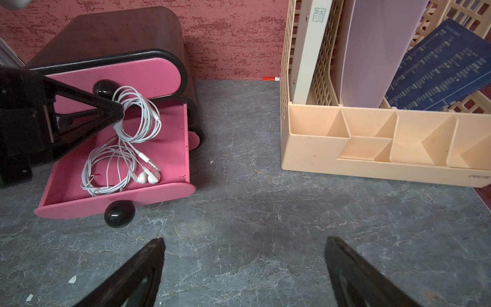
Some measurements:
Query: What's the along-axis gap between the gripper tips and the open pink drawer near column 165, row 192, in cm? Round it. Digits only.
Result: 11
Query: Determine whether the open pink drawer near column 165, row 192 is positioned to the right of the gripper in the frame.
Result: No.
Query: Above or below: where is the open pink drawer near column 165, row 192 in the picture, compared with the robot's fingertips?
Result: Above.
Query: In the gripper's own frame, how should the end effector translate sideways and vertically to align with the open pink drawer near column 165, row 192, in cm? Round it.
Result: 10 to the left, 6 down
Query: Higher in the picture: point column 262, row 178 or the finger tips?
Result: Point column 262, row 178.
